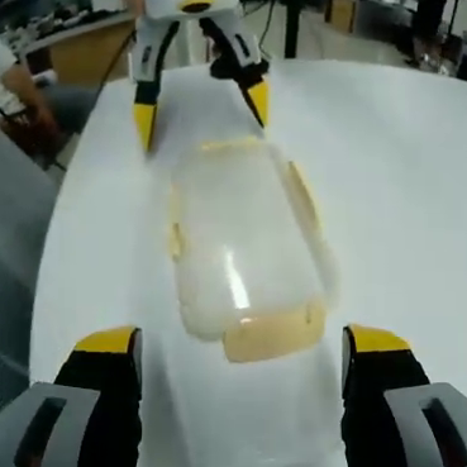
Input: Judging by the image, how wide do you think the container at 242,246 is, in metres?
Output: Close to 0.116 metres.
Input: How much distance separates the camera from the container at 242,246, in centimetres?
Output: That's 19.9 centimetres.
